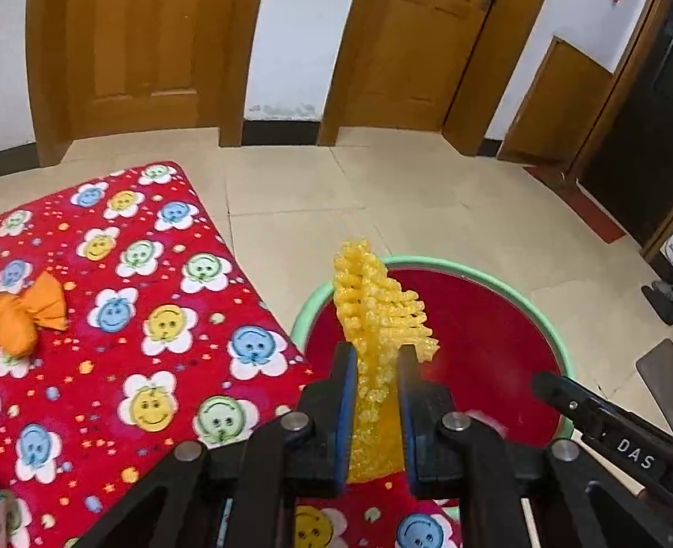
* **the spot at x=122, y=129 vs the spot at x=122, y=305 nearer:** the spot at x=122, y=305
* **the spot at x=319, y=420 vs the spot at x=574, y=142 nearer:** the spot at x=319, y=420
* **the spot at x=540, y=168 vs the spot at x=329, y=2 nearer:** the spot at x=329, y=2
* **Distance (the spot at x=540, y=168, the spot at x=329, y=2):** 5.9 ft
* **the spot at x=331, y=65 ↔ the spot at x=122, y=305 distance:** 4.6 ft
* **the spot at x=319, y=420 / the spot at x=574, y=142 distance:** 9.0 ft
